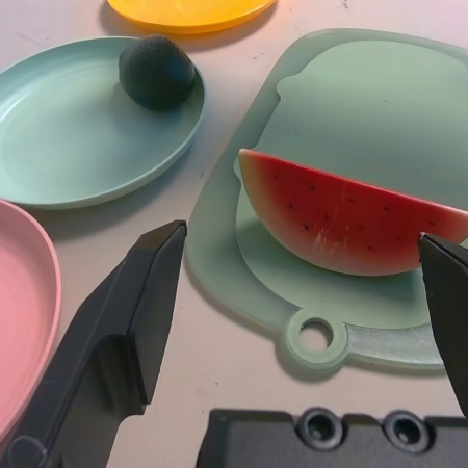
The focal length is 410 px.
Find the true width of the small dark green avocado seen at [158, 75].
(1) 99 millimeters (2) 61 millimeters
(2)
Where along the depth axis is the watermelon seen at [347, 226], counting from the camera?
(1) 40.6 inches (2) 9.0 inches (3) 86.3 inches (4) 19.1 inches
(2)
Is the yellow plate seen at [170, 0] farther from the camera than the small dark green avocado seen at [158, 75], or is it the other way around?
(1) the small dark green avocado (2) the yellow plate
(2)
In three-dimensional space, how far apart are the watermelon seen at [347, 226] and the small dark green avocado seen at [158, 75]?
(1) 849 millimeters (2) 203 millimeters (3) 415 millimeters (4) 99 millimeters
(2)
